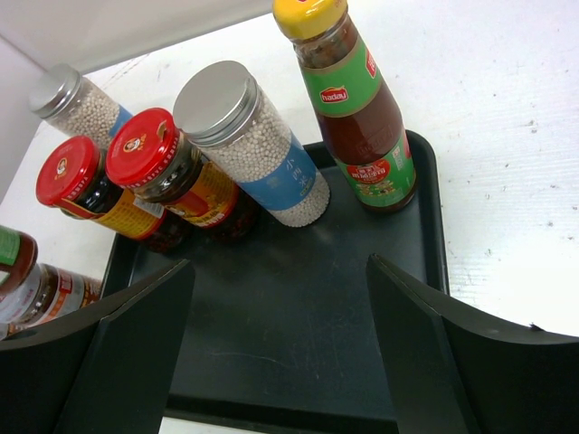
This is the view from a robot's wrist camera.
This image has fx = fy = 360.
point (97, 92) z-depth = 0.354 m
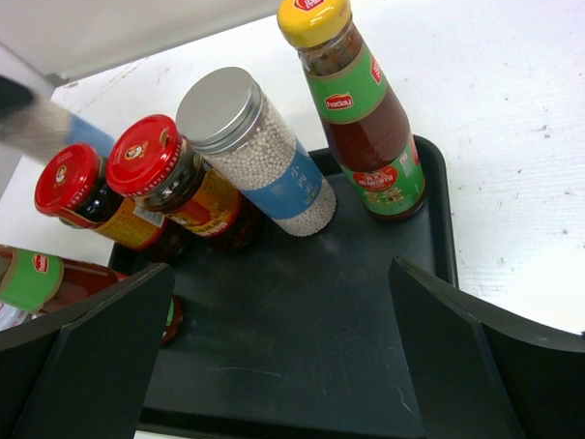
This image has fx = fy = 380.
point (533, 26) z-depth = 0.334 m
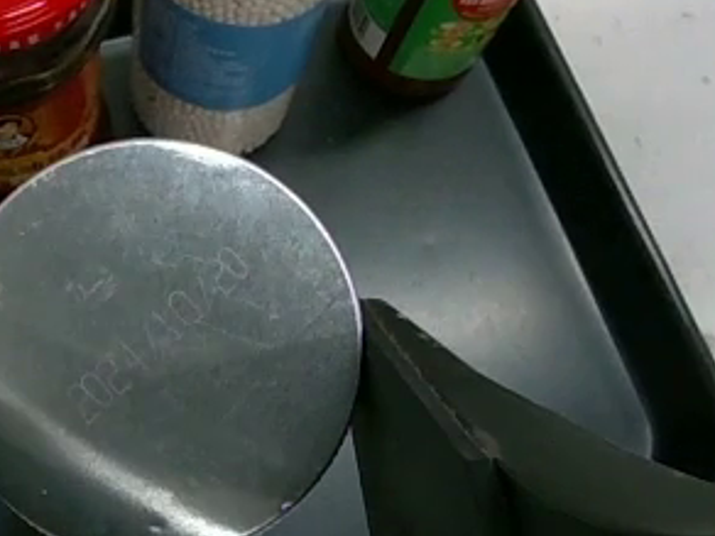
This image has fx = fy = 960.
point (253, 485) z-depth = 0.125 m
